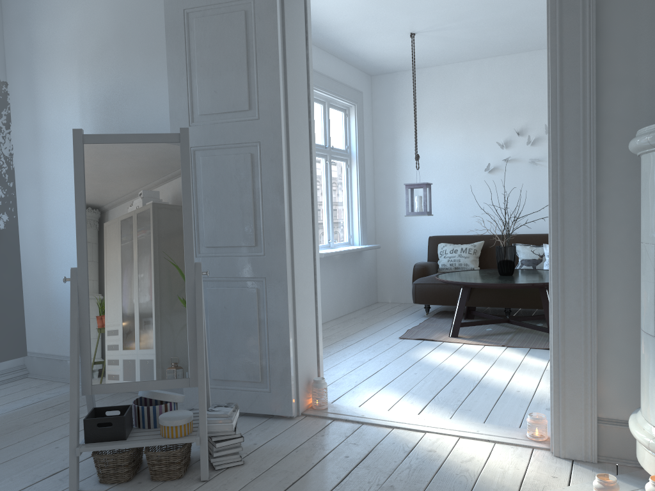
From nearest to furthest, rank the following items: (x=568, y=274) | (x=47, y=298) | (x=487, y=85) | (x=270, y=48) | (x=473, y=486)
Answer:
(x=473, y=486) < (x=568, y=274) < (x=270, y=48) < (x=47, y=298) < (x=487, y=85)

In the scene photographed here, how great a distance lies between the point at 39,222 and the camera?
13.1 feet

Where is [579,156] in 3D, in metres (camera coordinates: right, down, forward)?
(1.04, -0.41, 2.35)

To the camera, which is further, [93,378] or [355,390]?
[355,390]

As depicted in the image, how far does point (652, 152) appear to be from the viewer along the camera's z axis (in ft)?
6.27

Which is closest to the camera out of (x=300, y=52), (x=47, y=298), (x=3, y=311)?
(x=300, y=52)

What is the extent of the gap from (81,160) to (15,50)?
2.15 meters

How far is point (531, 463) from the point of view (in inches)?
95.2

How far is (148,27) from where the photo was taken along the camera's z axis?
341 cm

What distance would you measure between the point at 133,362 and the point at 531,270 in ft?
13.8

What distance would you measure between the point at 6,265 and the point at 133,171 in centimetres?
156

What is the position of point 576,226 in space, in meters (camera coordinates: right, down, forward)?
(1.04, -0.12, 2.37)

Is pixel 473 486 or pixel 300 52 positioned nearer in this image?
pixel 473 486

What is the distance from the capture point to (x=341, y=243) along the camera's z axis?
250 inches

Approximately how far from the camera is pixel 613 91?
91.3 inches

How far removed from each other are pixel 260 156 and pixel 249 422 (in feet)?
4.64

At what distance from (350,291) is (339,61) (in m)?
2.55

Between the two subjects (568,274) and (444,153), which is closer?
(568,274)

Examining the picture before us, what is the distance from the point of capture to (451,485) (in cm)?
224

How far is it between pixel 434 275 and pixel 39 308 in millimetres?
3692

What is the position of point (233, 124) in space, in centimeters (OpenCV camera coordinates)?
(-50, -70, 302)

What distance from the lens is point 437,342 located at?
4.76m

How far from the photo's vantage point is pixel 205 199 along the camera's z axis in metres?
3.10
